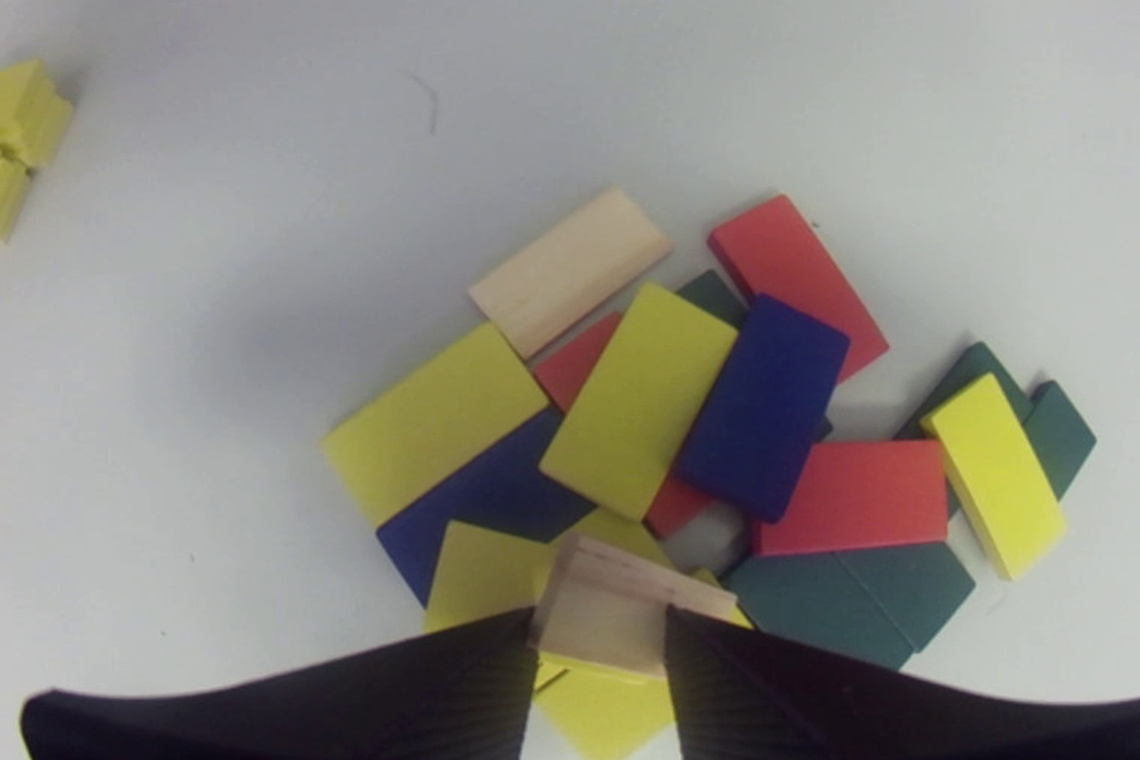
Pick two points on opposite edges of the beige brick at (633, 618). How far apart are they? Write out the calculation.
Actual size ≈ 2.2 cm
Opposite edges: (615, 670), (654, 563)
Apparent size = √((654 − 615)² + (670 − 563)²) = 114 px
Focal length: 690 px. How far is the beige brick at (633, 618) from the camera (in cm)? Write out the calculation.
Depth = focal length × actual size / apparent size = 690 × 2.2 / 114 = 13.3 cm
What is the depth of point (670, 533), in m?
0.130
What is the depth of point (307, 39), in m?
0.145
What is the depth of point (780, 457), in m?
0.122
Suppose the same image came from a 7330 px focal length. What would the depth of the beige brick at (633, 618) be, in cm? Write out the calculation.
Depth = focal length × actual size / apparent size = 7330 × 2.2 / 114 = 141.5 cm
